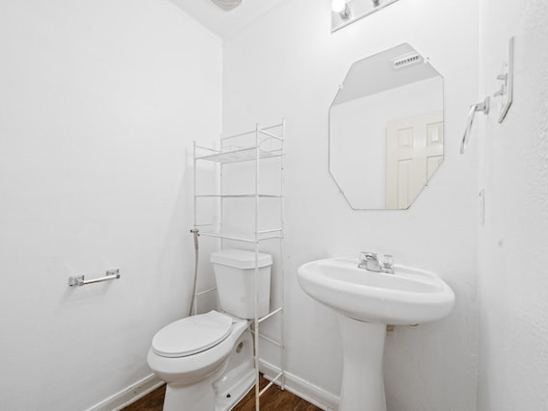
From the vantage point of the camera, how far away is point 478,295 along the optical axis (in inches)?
37.9

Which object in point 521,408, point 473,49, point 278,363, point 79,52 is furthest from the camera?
point 278,363

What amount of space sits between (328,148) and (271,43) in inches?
33.7

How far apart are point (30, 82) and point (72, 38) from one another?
317mm

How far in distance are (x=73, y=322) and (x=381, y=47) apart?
6.70 ft

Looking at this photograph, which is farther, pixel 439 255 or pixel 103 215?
pixel 103 215

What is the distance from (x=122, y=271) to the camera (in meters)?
1.34

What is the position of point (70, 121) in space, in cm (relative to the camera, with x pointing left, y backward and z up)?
(100, -116, 41)

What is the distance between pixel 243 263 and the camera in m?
1.41

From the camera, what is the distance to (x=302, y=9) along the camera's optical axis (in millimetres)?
1456

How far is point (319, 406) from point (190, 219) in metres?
1.36

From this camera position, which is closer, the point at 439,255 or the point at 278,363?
the point at 439,255

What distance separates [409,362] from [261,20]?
7.14ft

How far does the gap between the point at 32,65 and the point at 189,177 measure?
35.5 inches

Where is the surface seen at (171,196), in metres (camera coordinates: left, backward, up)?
(0.68, -1.58, 0.06)

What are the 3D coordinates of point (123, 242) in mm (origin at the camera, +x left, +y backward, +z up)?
(855, -1351, -208)

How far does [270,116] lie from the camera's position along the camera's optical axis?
5.25ft

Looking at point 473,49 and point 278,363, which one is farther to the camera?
point 278,363

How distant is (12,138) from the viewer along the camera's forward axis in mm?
1008

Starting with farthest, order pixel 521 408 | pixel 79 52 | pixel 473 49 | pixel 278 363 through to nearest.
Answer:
pixel 278 363 → pixel 79 52 → pixel 473 49 → pixel 521 408

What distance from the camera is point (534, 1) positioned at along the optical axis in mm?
384

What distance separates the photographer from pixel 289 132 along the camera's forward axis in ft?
4.98

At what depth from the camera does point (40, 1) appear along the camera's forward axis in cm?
108
